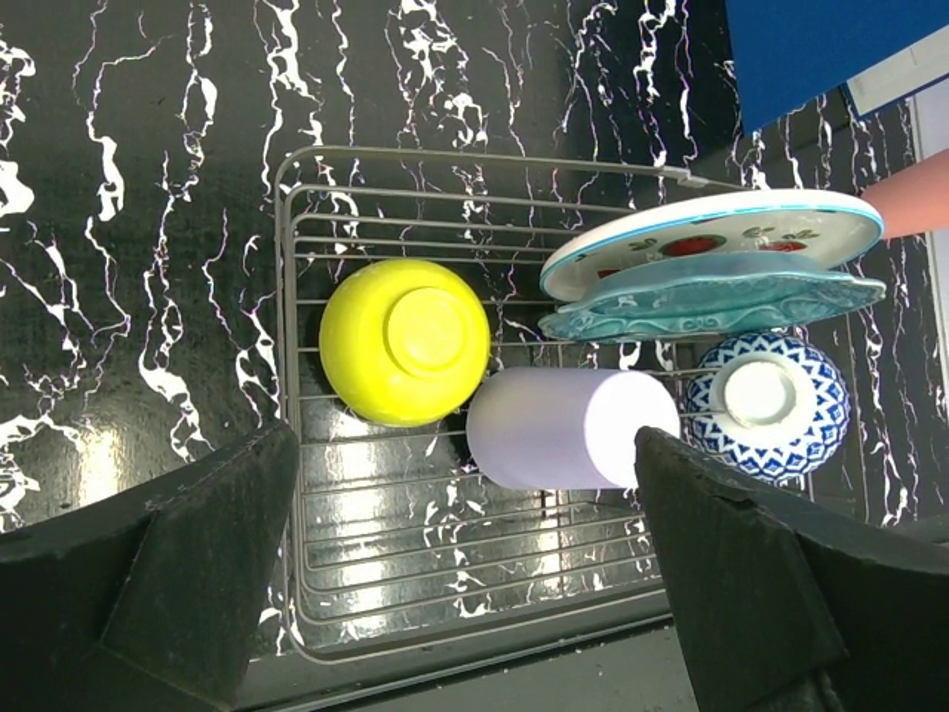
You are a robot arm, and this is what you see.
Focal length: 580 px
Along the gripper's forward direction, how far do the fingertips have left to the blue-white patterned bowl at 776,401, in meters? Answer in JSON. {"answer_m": 0.155}
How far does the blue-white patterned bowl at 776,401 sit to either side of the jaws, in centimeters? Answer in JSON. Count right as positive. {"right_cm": 20.7}
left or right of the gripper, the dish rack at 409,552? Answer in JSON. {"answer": "left"}
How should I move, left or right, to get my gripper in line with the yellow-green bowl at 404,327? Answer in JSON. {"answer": "left"}
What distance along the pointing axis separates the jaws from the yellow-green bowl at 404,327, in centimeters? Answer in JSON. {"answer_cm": 14.5}
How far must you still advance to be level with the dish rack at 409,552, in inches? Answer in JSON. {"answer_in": 2.9}
